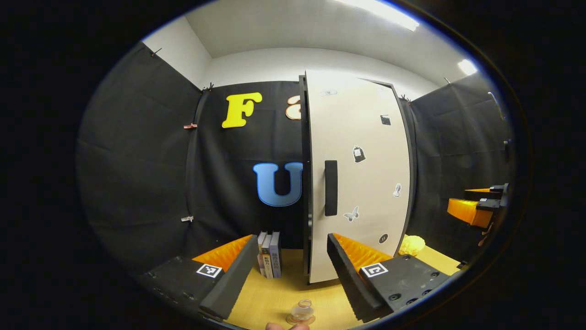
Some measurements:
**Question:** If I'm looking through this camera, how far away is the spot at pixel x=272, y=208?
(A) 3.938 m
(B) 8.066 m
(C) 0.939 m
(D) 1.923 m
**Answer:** C

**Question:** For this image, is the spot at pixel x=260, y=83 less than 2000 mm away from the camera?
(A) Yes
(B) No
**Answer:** A

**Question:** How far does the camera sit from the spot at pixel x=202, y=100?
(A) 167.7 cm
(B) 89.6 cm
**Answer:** B

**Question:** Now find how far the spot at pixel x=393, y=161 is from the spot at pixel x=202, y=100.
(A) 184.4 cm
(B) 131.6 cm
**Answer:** B

